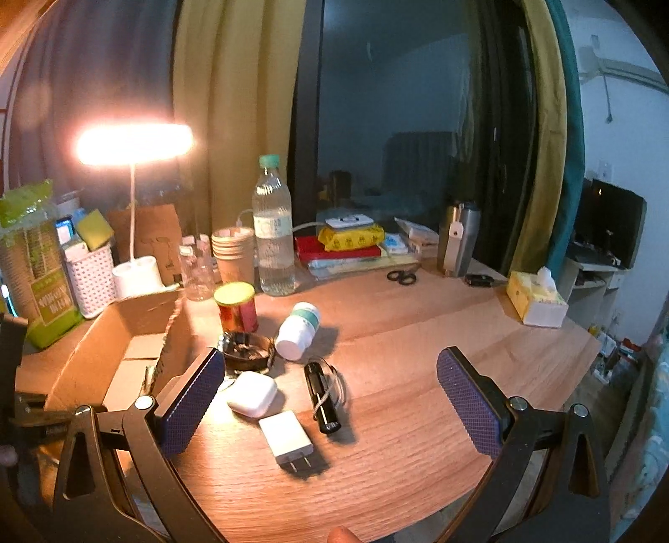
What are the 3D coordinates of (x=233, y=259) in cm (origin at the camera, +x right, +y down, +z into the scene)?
(-15.5, -2.2, 39.0)

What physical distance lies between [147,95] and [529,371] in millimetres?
817

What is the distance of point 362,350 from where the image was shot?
322mm

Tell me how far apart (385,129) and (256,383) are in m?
0.765

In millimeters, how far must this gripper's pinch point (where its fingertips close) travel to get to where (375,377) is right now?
179

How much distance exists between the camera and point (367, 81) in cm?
60.9

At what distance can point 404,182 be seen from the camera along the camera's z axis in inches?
31.98

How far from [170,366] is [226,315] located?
11.6cm

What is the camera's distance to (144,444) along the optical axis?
0.140 feet

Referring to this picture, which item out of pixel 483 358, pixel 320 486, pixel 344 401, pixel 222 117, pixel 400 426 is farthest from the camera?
pixel 222 117

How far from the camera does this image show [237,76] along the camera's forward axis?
1.297 feet

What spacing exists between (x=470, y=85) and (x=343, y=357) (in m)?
1.241

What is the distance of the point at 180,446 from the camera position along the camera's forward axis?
60 mm

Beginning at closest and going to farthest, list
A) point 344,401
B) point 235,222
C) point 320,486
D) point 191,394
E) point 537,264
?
1. point 191,394
2. point 320,486
3. point 344,401
4. point 235,222
5. point 537,264

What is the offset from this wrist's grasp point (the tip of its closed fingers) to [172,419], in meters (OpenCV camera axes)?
(-0.050, 0.009, -0.070)

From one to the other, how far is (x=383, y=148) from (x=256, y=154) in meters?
0.417

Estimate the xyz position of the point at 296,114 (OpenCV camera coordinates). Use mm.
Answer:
(-86, -397, 555)

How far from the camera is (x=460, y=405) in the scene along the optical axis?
0.081 metres

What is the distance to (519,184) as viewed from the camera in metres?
0.839

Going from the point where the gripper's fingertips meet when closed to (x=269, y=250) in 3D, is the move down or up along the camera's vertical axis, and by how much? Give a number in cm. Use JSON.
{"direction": "up", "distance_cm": 7.3}

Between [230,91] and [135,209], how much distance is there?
0.303 metres

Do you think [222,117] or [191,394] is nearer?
[191,394]

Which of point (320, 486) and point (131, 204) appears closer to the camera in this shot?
point (320, 486)

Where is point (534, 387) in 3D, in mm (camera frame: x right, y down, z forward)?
(263, 148, 229)

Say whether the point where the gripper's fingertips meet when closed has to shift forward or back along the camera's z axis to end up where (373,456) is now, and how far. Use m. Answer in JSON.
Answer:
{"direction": "forward", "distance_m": 0.058}

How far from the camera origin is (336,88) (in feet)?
1.902

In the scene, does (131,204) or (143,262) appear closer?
(131,204)
